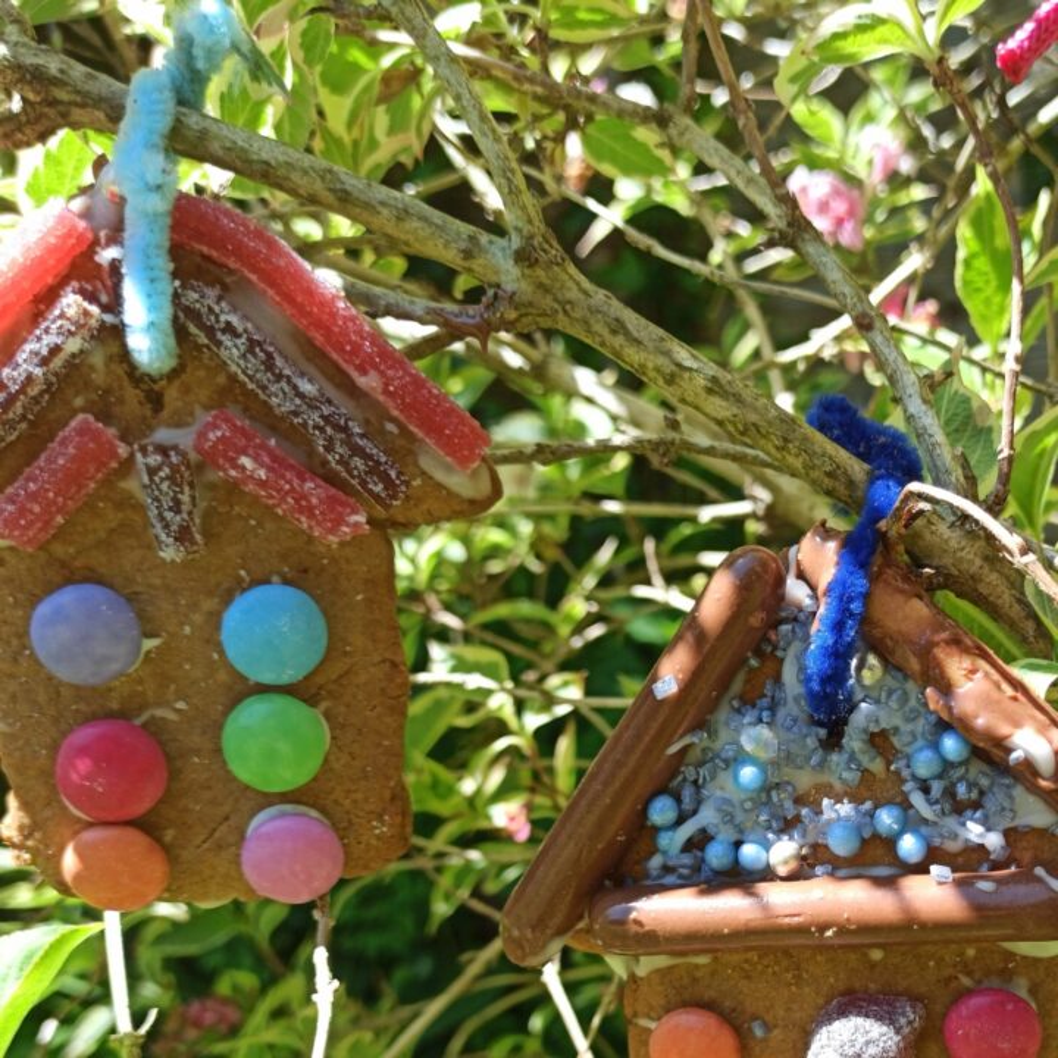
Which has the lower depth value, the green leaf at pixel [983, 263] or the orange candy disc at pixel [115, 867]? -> orange candy disc
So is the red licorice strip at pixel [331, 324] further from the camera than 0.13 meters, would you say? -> yes
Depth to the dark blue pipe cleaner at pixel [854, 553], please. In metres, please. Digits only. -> 0.305
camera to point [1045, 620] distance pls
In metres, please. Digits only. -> 0.325
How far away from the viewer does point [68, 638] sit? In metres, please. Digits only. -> 0.315
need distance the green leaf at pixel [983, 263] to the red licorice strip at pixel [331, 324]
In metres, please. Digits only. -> 0.128
